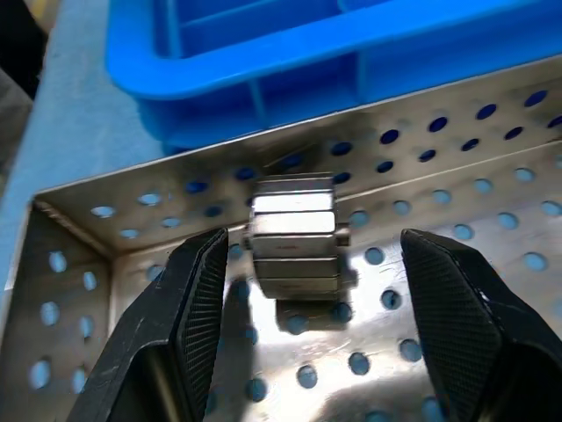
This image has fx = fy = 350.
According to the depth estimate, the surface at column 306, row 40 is 3.3 inches from the camera.
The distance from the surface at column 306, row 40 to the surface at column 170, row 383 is 3.1 inches.
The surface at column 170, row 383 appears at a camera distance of 2.4 inches.
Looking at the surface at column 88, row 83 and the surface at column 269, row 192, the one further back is the surface at column 88, row 83.
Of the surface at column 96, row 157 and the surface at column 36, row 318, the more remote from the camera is the surface at column 96, row 157.
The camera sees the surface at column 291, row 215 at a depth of 3.5 inches.
